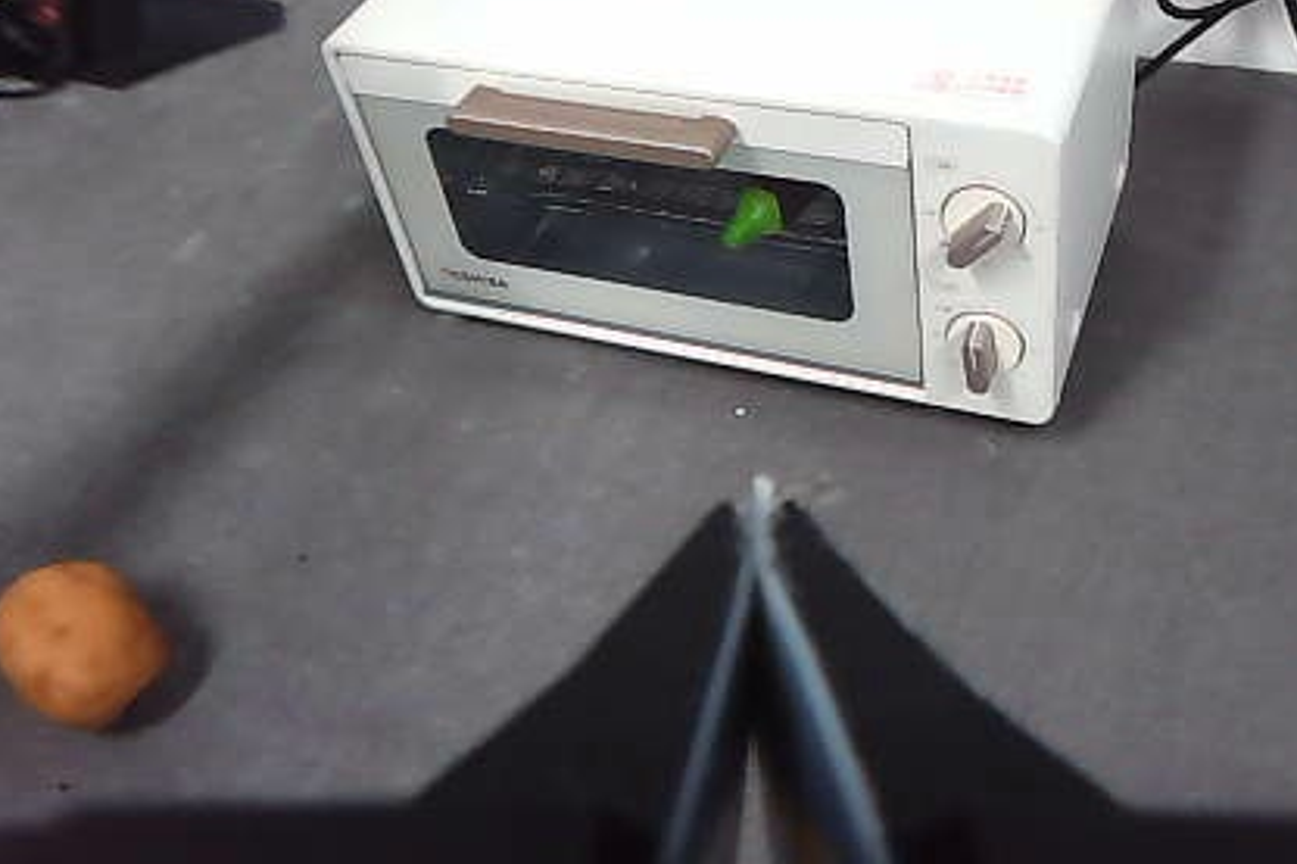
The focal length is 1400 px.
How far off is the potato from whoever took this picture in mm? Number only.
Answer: 608
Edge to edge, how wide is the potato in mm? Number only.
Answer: 78
